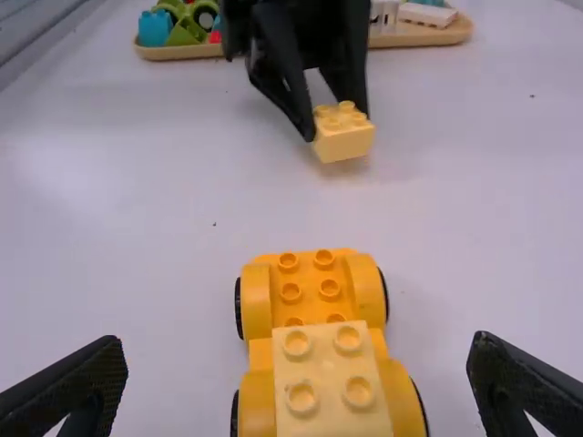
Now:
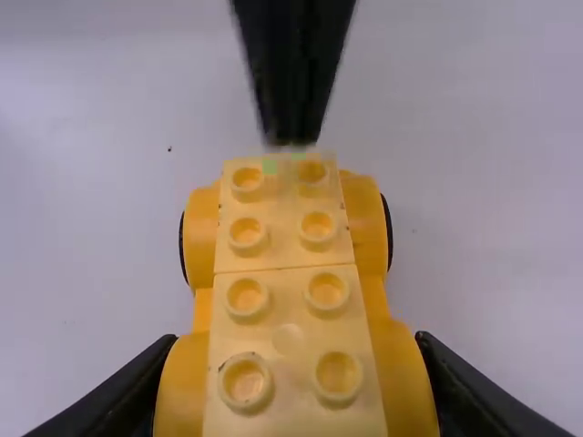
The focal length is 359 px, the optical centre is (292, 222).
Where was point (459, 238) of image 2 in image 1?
[440, 300]
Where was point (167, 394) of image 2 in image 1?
[245, 410]
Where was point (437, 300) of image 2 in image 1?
[425, 348]
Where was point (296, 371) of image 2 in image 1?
[332, 391]
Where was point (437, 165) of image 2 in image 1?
[421, 242]
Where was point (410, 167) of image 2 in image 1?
[400, 244]
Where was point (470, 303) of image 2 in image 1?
[449, 350]
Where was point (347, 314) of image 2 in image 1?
[362, 354]
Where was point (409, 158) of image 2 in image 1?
[399, 237]
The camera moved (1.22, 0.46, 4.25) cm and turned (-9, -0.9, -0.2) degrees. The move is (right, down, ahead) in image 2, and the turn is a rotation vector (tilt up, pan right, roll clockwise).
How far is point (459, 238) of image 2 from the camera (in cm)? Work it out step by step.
In image 1: (440, 300)
Lens distortion: small
Without the rotation = (440, 300) rotated by (9, 0.9, 0.2) degrees = (443, 243)
Disparity in x = 443 - 459 = -16 px
Pixels from centre = 443 - 292 = 151 px
Depth = (focal length × move right - pixels from centre × move ahead) / disparity = (359 × 1.22 - 151 × 4.25) / (-16) = (437.98 - 641.75) / (-16) = -203.77 / (-16) = 12.7 cm
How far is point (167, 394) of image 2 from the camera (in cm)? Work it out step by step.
In image 1: (245, 410)
Lens distortion: small
Without the rotation = (245, 410) rotated by (9, 0.9, 0.2) degrees = (253, 343)
Disparity in x = 253 - 167 = 86 px
Pixels from centre = 253 - 292 = -39 px
Depth = (focal length × move right - pixels from centre × move ahead) / disparity = (359 × 1.22 - (-39) × 4.25) / 86 = (437.98 - (-165.75)) / 86 = 603.73 / 86 = 7.0 cm
